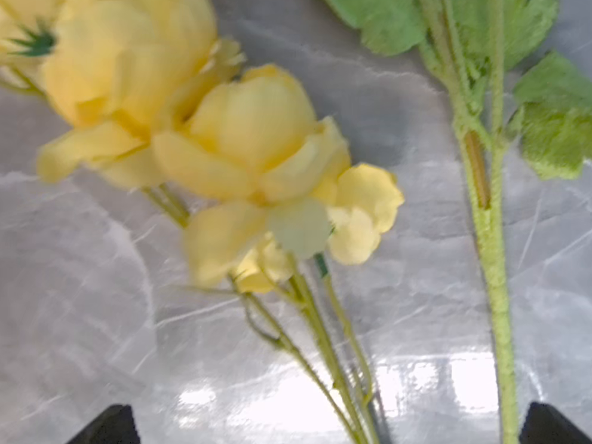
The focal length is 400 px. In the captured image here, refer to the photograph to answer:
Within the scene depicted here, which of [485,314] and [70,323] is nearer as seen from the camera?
[485,314]

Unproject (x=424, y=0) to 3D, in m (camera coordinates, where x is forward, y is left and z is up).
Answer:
(0.135, -0.046, 0.073)

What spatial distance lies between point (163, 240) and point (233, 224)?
0.099 m

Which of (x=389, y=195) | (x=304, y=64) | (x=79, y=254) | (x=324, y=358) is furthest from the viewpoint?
(x=79, y=254)

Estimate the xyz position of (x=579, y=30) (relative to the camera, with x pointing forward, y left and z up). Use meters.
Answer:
(0.142, -0.109, 0.069)

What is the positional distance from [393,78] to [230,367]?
0.146 m

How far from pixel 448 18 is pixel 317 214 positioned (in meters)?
0.087

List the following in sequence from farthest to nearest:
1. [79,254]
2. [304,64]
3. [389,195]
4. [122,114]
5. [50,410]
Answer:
[50,410]
[79,254]
[304,64]
[389,195]
[122,114]

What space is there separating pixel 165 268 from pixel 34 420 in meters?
0.116

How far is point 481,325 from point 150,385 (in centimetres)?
16.3

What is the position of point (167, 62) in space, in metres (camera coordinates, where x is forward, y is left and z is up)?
(0.104, 0.032, 0.038)

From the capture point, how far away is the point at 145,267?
202 mm

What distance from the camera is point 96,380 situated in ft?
0.725

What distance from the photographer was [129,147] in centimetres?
11.2

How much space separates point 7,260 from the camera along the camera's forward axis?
0.715 ft

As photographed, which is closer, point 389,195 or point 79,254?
point 389,195

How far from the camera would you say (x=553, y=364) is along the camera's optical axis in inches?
6.66

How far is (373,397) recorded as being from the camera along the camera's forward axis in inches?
7.47

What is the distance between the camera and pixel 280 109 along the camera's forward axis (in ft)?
0.339

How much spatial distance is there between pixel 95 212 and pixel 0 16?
0.084m

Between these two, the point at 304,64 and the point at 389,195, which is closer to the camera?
the point at 389,195

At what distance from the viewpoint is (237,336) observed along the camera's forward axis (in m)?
0.199

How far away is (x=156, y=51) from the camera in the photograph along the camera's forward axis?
0.102 metres
